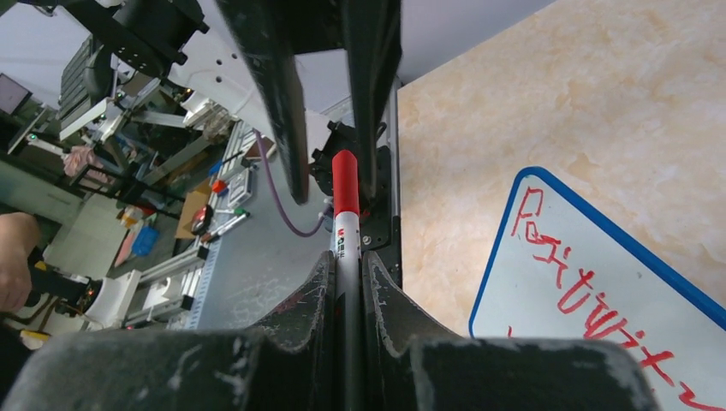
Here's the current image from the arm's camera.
- what is distance of the slim white marker at column 342, row 244 to the camera
Use mm.
- 143 mm
- Verify: the spot at pixel column 591, row 50 has smaller depth from the camera than the spot at pixel column 189, row 172. Write 1 for yes and 0 for no.
- 1
- The slim white marker at column 342, row 244 to the spot at pixel column 23, row 175, how far in mm?
- 5161 mm
- Which is nearer to us in this shot, the spot at pixel column 681, row 341 or the spot at pixel column 683, row 20?
- The spot at pixel column 681, row 341
